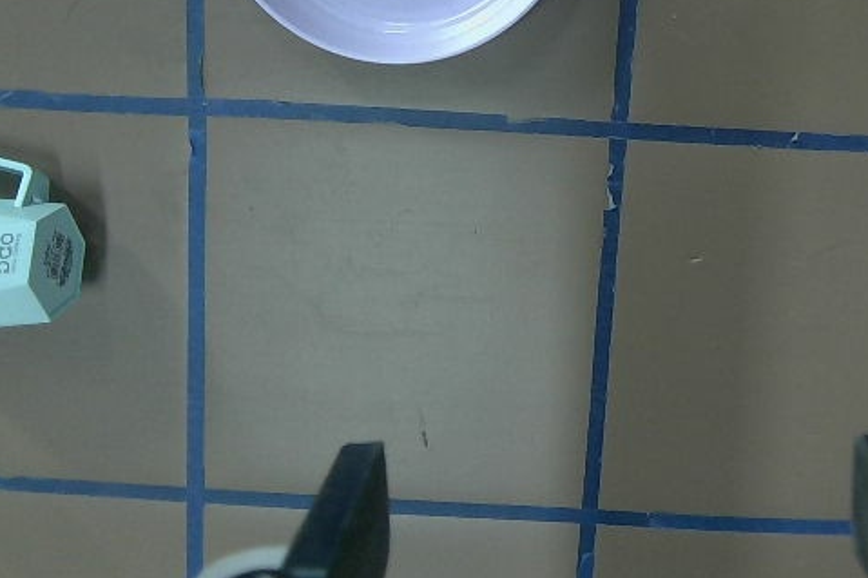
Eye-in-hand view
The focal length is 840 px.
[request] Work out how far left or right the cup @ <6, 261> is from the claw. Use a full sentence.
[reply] Seen from the wrist camera, the cup @ <6, 261> is offset from the fingertips by 29.4 cm left.
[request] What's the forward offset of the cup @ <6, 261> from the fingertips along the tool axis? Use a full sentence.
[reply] Moving straight along its axis, the tool tip reaches the level of the cup @ <6, 261> after 26.8 cm.
